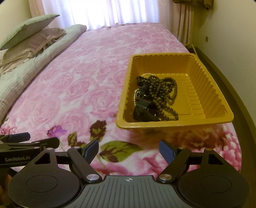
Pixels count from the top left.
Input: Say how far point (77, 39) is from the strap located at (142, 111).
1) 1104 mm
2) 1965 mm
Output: 1)
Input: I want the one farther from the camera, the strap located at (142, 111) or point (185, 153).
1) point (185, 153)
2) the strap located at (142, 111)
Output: 2)
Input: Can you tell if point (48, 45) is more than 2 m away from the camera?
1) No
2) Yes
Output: 1)
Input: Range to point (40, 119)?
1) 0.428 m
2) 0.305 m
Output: 2)
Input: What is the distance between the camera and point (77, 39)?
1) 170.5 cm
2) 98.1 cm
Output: 2)
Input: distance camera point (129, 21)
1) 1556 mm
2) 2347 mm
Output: 1)
